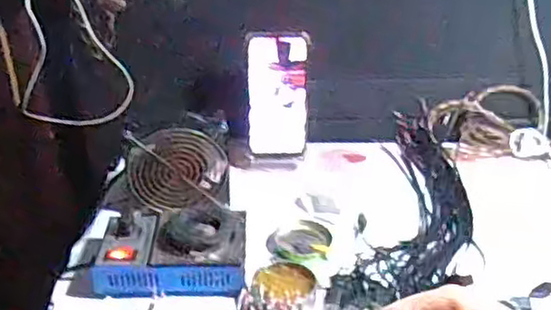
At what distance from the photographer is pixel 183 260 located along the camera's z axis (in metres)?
0.64

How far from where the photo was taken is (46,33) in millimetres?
822

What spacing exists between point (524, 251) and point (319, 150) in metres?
0.33

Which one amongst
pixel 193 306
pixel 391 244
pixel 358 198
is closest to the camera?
pixel 193 306

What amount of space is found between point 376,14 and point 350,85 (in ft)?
0.34

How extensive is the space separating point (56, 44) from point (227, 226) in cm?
35.6

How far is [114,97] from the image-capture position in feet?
2.94

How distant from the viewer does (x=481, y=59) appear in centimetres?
88.0

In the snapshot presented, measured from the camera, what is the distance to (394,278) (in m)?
0.66

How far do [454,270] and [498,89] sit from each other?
1.063 ft

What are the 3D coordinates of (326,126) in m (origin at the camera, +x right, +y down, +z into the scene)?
(0.074, -0.041, 0.949)

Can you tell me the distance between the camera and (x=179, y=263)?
639 mm

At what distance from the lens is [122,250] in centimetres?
65.1

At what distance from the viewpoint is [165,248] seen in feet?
2.13

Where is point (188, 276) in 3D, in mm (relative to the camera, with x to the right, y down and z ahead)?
(-85, 119, 635)

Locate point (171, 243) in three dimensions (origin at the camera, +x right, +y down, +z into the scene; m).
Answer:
(-0.104, 0.089, 0.654)

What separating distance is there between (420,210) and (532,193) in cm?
15.6

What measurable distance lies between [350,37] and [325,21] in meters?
0.04

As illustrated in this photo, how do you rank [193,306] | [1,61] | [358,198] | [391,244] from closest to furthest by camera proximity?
[193,306] < [391,244] < [358,198] < [1,61]

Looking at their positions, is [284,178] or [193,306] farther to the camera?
[284,178]

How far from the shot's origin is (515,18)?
0.85 m

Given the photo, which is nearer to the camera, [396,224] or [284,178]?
[396,224]

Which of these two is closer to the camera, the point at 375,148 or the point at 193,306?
the point at 193,306
